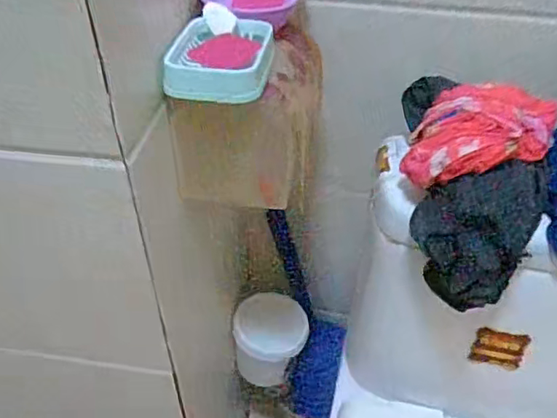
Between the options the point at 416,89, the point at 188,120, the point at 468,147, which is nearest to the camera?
the point at 468,147

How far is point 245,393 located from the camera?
3.352 feet

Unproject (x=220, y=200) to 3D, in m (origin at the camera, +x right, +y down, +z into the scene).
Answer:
(-0.095, -0.014, 0.932)

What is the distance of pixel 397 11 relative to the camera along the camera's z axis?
0.835 m

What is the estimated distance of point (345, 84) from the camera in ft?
2.972

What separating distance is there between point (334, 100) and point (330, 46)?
84mm

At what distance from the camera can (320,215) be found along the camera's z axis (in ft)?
3.139

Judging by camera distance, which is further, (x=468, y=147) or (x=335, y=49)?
(x=335, y=49)

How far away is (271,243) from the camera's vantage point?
3.160 feet

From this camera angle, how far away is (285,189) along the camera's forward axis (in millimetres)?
949

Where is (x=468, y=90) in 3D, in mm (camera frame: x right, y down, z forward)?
(201, -125, 609)

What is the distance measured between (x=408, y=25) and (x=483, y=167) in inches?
13.72

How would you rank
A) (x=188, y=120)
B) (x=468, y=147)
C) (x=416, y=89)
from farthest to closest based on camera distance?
(x=188, y=120) → (x=416, y=89) → (x=468, y=147)

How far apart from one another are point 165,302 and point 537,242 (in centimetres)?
56.0

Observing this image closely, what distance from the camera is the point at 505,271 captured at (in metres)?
0.603

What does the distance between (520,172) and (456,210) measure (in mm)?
81

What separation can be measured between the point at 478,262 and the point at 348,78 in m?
0.408

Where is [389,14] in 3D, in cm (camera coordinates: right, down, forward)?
(16.2, -28.5, 84.0)

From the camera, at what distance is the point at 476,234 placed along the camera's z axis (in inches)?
23.88

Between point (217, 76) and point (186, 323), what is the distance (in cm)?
52.4

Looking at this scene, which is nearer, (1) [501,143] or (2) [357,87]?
(1) [501,143]

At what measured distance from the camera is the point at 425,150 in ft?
1.964
